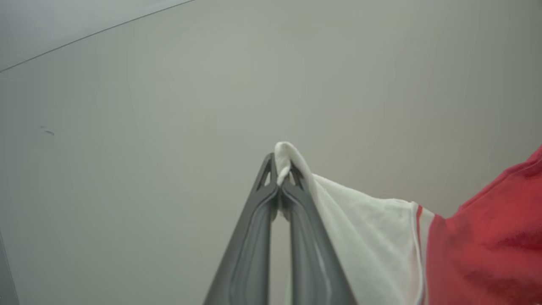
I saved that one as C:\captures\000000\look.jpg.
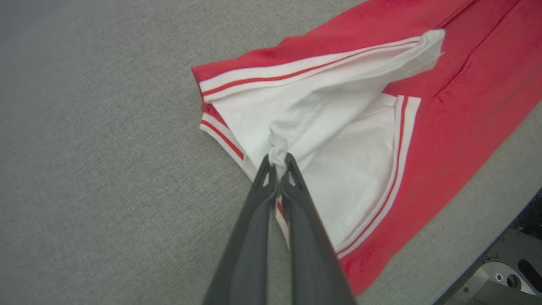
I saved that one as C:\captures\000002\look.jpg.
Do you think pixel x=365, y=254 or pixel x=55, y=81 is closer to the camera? pixel x=365, y=254
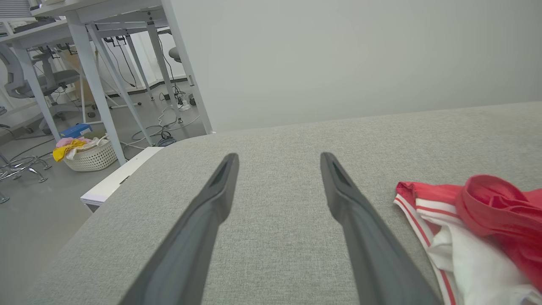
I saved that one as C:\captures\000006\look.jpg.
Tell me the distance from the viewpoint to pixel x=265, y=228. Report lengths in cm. 24.3
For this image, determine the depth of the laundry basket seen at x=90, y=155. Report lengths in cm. 112.5
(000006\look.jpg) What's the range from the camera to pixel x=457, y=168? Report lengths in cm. 26.8
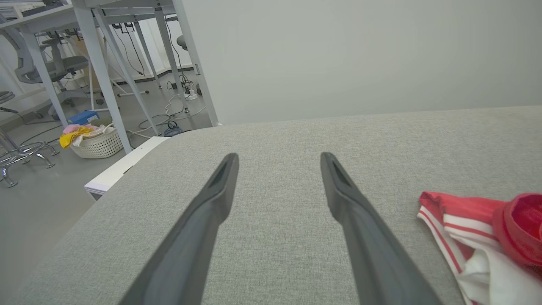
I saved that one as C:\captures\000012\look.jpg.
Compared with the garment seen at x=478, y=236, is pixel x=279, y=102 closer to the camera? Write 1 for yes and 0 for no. 0
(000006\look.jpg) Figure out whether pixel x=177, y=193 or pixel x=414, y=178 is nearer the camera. pixel x=414, y=178
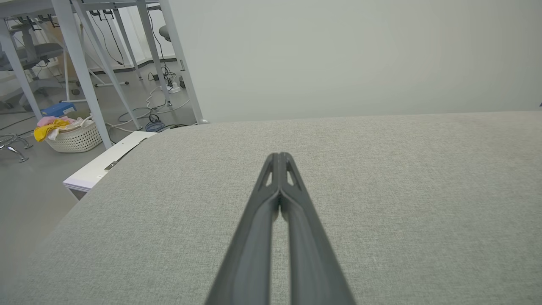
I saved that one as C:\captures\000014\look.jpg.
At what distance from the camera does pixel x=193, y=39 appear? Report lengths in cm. 60.8
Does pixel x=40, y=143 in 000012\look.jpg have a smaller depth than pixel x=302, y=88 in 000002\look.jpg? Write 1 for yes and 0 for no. 0
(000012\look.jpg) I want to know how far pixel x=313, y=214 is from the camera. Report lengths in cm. 23.1
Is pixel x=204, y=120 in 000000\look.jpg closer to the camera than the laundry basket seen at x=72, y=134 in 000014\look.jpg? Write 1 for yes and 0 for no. 1
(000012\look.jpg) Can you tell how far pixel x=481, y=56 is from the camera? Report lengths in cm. 51.9
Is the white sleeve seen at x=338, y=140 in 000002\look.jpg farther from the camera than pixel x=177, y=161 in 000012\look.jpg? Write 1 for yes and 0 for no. 0
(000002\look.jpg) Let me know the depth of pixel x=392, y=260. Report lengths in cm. 15.3
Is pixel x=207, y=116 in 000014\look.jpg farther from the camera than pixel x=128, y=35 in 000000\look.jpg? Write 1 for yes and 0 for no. 1
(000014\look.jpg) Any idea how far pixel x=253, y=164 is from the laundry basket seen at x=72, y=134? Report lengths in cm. 127.0
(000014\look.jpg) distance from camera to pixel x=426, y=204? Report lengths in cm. 24.4
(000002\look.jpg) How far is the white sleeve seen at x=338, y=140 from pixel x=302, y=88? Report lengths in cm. 4.7
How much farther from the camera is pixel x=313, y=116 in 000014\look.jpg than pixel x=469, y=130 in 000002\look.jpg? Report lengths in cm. 54.6
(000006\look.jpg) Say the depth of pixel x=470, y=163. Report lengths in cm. 27.2
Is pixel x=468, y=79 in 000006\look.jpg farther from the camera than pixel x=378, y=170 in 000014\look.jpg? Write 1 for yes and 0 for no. 1
